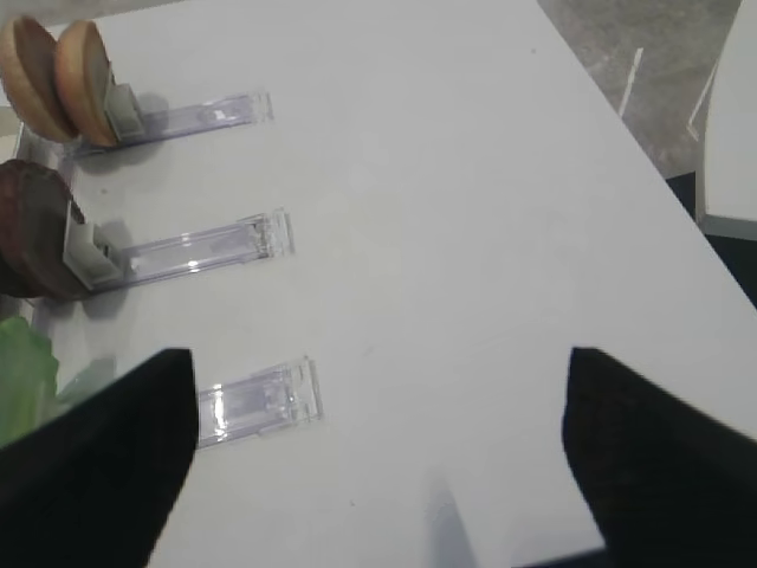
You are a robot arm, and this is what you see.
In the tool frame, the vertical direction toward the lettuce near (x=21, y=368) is down.
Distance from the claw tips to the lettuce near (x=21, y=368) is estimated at 24.6 centimetres.
